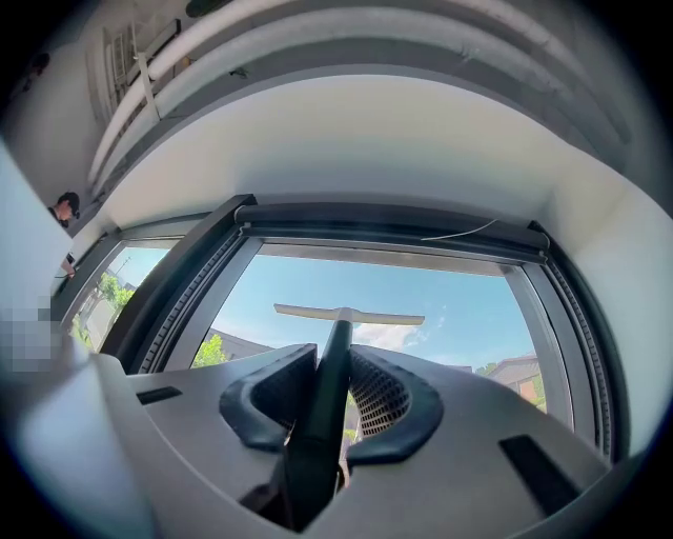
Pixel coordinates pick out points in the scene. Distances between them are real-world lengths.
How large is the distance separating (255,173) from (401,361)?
496mm

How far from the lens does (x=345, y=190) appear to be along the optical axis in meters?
0.379

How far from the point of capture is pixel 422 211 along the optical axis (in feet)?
0.957

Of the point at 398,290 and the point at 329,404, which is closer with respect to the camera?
the point at 329,404

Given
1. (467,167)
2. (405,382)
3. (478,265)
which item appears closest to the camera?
(405,382)

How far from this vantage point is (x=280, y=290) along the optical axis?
1.110 ft

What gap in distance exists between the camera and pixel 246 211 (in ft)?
1.146

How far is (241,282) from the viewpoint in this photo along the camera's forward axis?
0.342m

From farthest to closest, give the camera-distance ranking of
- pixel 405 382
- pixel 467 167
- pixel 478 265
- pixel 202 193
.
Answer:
pixel 202 193 > pixel 478 265 > pixel 467 167 > pixel 405 382

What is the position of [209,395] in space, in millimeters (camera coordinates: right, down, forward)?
(-44, 46, 38)

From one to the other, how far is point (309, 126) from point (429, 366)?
1.392 ft

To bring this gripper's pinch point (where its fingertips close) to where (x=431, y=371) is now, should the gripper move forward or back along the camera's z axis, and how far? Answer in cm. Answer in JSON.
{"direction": "back", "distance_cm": 4.3}

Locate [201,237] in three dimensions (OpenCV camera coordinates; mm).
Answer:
(-279, -62, 277)

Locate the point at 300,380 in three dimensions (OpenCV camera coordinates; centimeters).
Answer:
(-2.0, 6.9, 8.3)

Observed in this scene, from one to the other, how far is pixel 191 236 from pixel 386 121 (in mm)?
483

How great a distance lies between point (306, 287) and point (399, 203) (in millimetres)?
310

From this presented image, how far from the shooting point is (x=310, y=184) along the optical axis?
382 mm

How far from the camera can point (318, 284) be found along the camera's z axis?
34.6cm

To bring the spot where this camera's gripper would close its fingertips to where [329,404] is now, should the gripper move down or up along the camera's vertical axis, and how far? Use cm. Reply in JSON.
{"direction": "down", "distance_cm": 2.3}

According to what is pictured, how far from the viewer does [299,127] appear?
28.1 cm

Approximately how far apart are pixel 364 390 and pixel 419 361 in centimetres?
3.7

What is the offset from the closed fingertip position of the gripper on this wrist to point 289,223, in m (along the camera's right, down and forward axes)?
(-0.087, -0.145, 0.221)

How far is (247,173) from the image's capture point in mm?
374

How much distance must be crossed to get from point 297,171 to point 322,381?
0.421 m

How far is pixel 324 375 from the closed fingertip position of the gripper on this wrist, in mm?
23

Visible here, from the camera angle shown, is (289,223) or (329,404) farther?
(289,223)
